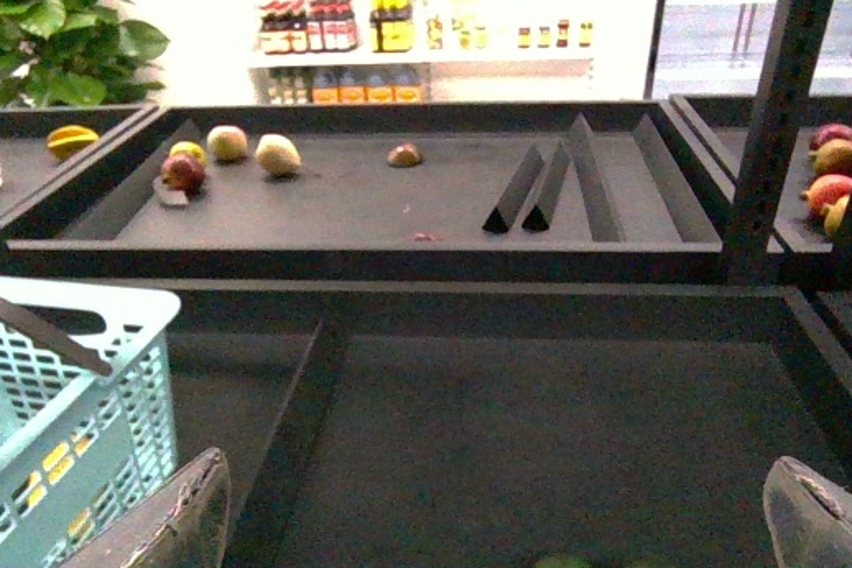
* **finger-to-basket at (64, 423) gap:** 404 millimeters
